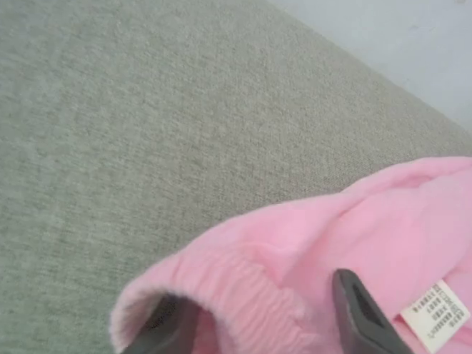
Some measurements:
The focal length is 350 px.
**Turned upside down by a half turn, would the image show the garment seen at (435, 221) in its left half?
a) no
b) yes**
b

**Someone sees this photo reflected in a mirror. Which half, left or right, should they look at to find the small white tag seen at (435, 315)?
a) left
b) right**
a

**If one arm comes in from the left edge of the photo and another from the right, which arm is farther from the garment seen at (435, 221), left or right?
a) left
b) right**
a

